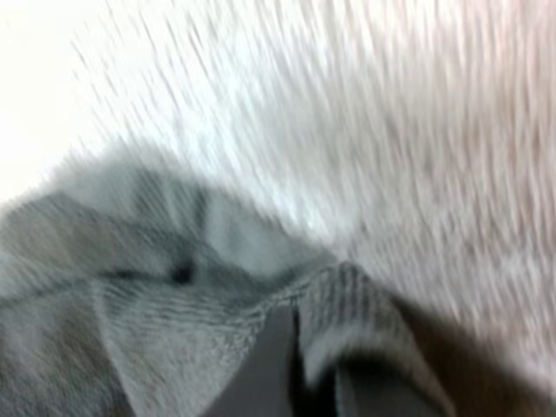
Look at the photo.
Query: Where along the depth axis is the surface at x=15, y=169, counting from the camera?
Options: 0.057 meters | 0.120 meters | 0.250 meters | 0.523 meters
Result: 0.250 meters
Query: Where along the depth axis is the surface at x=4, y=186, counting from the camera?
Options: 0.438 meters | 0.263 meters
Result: 0.263 meters
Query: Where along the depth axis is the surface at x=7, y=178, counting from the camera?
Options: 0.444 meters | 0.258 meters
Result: 0.258 meters
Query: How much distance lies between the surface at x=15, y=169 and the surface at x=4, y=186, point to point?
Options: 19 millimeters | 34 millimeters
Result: 19 millimeters
